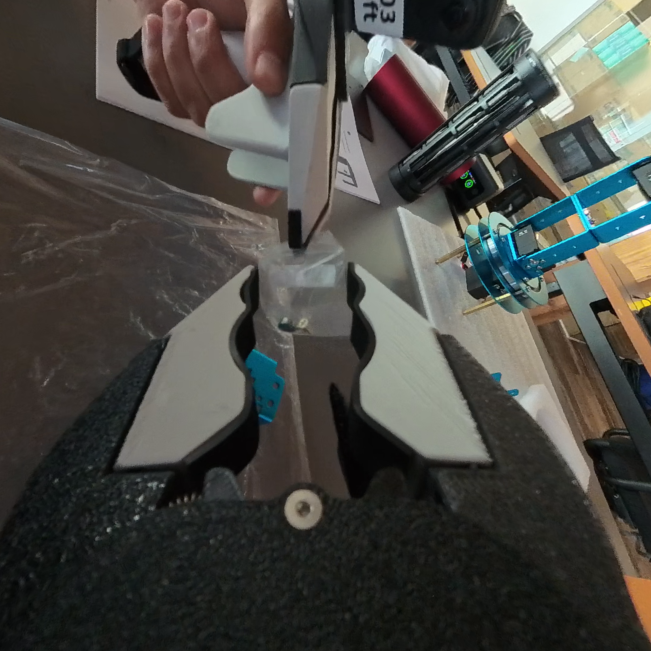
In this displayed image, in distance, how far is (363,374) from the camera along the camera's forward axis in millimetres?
83

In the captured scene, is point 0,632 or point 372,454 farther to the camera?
point 372,454

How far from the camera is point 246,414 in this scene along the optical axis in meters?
0.07

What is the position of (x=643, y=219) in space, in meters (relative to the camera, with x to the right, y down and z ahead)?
(0.275, -0.095, 0.295)

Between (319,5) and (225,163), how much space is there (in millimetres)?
148

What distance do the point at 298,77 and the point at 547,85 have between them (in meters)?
0.33

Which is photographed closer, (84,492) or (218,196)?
(84,492)

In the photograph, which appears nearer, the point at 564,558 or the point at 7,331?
the point at 564,558

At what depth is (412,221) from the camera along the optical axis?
41.1 centimetres

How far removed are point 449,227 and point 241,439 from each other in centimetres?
50.4

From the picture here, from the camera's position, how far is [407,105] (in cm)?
46.9

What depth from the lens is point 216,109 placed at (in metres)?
0.14

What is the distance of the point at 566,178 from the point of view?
2008 millimetres

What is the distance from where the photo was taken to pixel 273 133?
13.5 centimetres

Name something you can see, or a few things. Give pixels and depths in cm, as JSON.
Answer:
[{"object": "dark red cylinder", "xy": [403, 97], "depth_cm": 46.3}, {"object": "small bag", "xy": [304, 292], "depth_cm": 12.8}, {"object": "blue bracket", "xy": [264, 389], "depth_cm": 17.5}, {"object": "blue metal assembly", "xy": [541, 244], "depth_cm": 36.1}]

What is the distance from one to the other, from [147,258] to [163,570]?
0.565ft

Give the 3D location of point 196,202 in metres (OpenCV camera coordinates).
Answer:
(-0.091, -0.086, 0.214)

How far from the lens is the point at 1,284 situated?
0.13 m
